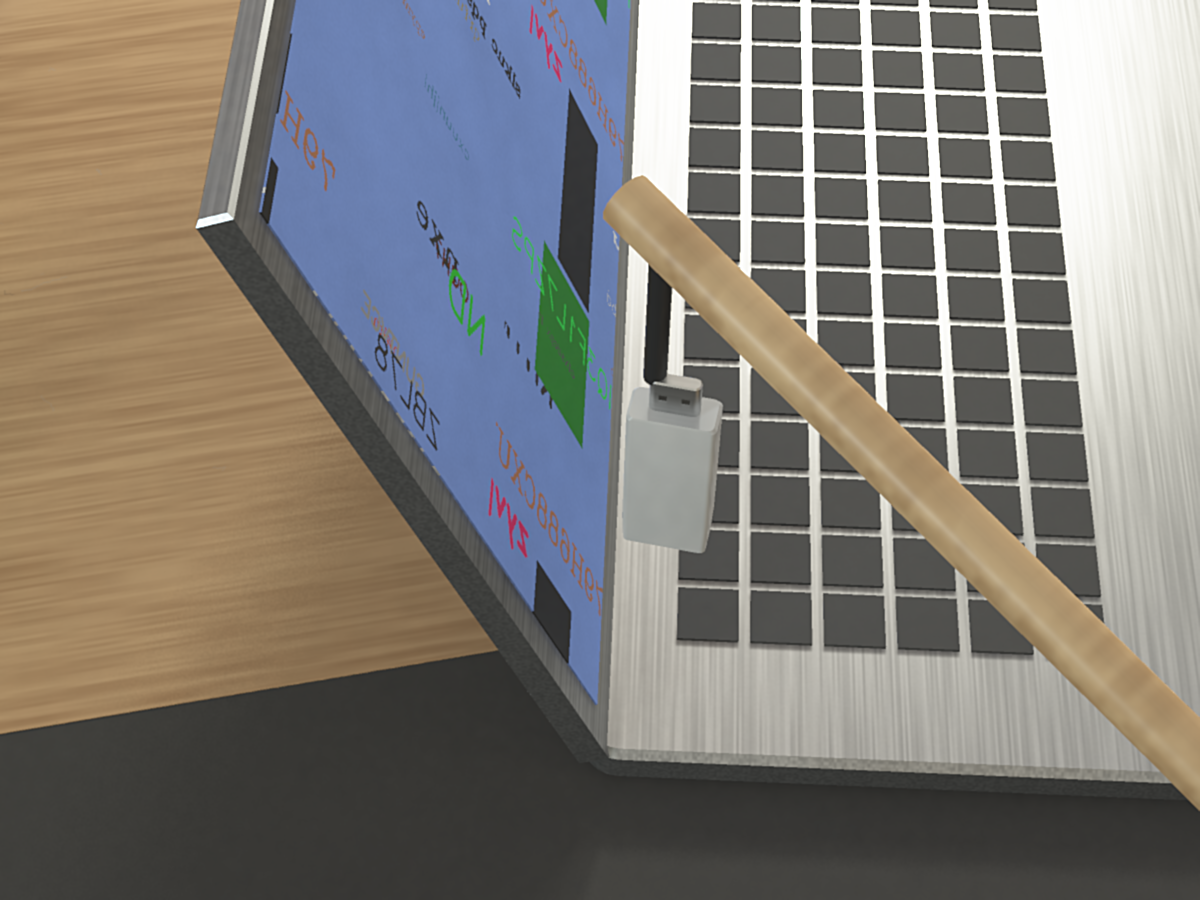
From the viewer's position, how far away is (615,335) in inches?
26.52

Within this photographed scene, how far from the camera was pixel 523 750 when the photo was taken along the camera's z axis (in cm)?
61.3

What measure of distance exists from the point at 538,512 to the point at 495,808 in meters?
0.08

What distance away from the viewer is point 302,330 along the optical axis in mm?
474

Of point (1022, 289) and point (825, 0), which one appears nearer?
point (1022, 289)

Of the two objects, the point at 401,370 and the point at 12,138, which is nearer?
the point at 401,370

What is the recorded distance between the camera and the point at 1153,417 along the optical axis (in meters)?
0.67

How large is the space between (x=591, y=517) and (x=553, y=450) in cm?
2.7

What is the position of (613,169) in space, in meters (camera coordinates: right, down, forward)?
(0.004, -0.082, 0.702)

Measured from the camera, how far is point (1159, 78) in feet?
2.47

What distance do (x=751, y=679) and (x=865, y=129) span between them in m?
0.20

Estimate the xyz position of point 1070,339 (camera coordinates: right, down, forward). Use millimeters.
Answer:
(134, -31, 683)

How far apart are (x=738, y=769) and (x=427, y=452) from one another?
0.441 ft

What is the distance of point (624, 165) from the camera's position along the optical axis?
0.72m

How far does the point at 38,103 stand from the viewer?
29.68 inches

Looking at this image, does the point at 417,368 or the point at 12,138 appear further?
the point at 12,138

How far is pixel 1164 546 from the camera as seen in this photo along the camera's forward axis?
640 mm
